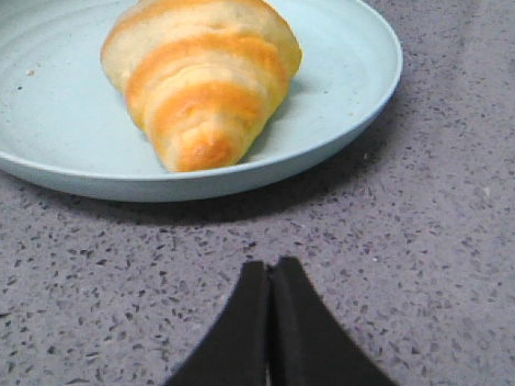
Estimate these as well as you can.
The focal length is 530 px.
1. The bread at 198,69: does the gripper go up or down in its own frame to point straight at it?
Up
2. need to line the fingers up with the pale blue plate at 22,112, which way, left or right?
Left
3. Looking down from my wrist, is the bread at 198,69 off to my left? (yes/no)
Yes
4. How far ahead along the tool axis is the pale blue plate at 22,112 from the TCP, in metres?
0.128 metres
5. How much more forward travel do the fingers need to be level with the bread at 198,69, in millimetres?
119 millimetres
